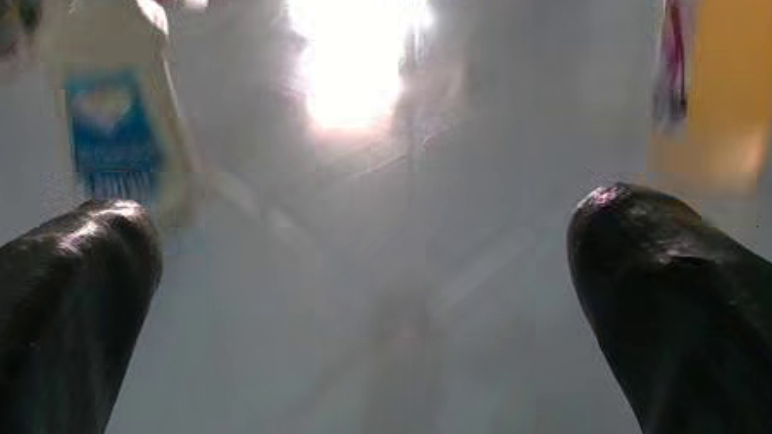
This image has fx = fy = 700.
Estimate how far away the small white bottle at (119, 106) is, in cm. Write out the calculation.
Actual size ≈ 4.6 cm
Opposite edges: (66, 121), (173, 93)
Size in pixels = √((173 − 66)² + (121 − 93)²) = 111 px
Distance = focal length × actual size ÷ size in pixels = 700 × 4.6 ÷ 111 = 29.0 cm
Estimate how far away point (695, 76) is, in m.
0.30
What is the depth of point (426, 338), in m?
0.25
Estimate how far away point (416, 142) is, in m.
0.40
